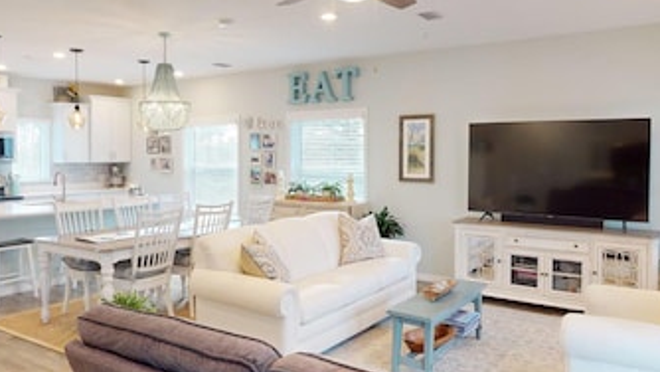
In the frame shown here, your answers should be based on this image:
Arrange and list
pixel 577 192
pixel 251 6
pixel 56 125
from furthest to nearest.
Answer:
pixel 56 125
pixel 577 192
pixel 251 6

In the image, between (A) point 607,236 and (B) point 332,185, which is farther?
(B) point 332,185

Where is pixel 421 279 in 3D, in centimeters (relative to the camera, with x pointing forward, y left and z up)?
(616, -104, -105)

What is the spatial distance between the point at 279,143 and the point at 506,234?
3347 millimetres

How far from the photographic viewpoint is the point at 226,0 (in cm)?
405

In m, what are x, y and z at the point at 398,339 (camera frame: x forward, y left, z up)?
(3.58, -0.44, -1.00)

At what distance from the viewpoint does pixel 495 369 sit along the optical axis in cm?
377

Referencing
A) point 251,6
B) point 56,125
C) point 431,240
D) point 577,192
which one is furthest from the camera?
point 56,125

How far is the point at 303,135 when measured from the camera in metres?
7.17

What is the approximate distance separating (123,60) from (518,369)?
5.58 metres

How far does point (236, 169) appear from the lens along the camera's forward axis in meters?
7.85

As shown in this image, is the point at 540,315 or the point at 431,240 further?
the point at 431,240

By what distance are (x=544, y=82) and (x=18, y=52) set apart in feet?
19.0

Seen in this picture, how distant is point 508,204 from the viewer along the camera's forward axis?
5358mm

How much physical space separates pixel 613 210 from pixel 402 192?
225 cm

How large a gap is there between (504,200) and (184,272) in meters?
3.20

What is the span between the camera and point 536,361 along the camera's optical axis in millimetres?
3901

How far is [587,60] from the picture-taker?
17.0 ft

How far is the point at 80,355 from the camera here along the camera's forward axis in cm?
196

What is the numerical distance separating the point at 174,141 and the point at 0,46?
3.06 meters

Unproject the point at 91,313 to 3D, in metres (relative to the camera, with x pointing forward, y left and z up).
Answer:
(2.04, 0.90, -0.48)

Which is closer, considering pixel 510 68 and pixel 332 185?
pixel 510 68

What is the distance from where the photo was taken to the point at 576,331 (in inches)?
106
